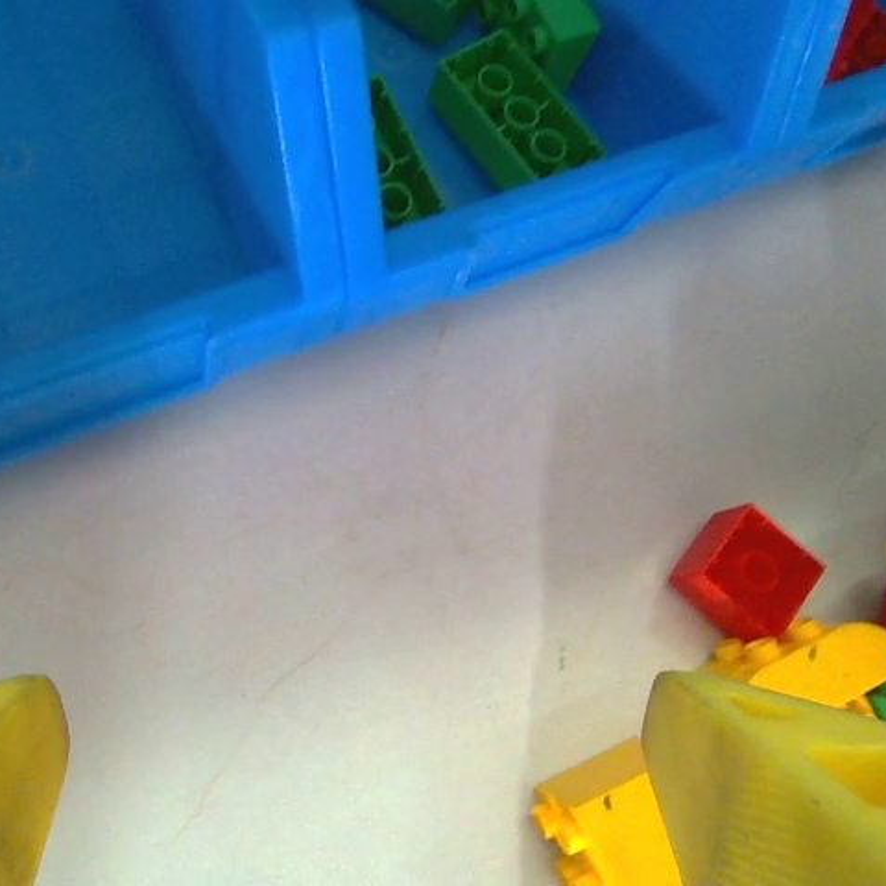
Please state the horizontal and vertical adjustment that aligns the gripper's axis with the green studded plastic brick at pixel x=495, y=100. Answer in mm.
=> It's 53 mm right and 70 mm up in the gripper's frame.
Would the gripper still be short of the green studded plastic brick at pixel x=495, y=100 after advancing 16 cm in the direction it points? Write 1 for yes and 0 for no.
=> 1
